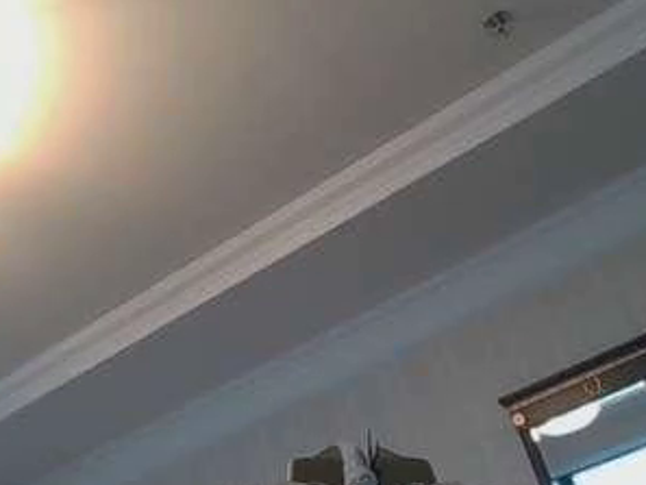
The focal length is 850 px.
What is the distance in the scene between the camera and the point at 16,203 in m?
2.55

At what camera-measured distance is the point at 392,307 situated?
3.96 meters

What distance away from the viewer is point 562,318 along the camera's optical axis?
3557 mm

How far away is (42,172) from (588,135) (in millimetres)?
1851

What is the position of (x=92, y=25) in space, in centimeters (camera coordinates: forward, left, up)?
(201.5, 54.2, 51.1)

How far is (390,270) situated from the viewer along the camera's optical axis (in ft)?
11.73

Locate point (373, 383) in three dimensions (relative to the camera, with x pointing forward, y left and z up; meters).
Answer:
(3.933, -0.231, -0.658)

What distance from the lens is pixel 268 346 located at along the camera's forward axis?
3.95 meters

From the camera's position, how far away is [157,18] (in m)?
2.06

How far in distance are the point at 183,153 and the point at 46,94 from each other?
513 millimetres

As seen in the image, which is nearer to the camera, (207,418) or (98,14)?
(98,14)

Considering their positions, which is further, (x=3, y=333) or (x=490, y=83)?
(x=3, y=333)

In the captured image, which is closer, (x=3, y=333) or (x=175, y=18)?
(x=175, y=18)

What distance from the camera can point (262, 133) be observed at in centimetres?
263.7

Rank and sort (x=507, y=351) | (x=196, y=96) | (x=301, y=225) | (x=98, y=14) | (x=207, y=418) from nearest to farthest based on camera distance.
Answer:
(x=98, y=14) → (x=196, y=96) → (x=301, y=225) → (x=507, y=351) → (x=207, y=418)

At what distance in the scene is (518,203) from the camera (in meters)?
3.39

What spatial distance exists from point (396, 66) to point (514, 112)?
46.6 cm

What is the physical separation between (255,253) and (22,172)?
978 mm

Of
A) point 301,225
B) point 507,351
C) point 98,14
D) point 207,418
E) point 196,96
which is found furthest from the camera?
point 207,418

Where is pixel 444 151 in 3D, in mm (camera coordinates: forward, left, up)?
(2860, -405, 302)

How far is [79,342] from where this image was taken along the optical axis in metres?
3.51

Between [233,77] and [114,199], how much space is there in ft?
2.05

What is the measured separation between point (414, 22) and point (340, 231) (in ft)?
3.07
